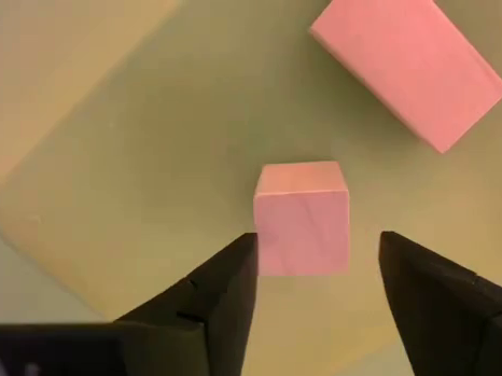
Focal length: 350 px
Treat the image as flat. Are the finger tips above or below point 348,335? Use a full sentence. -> The finger tips appear above point 348,335 in the image.
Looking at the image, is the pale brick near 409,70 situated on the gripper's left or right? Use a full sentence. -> Aligning the TCP with the pale brick near 409,70 requires a shift to the right.
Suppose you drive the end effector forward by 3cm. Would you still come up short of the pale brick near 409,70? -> Nope.
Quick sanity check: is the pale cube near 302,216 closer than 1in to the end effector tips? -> Yep.
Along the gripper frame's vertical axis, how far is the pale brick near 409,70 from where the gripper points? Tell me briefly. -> It's 5.3cm up in the gripper's frame.
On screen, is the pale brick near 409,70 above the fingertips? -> Yep.
